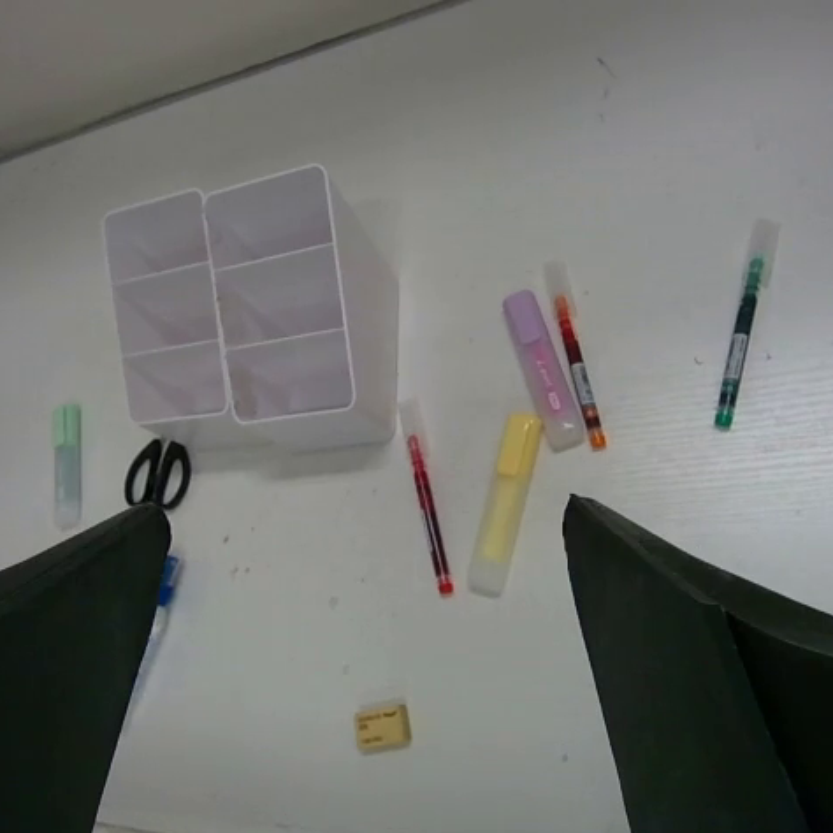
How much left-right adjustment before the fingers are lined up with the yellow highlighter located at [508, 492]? 0.084 metres right
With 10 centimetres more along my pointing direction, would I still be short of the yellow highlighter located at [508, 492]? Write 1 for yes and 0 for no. 1
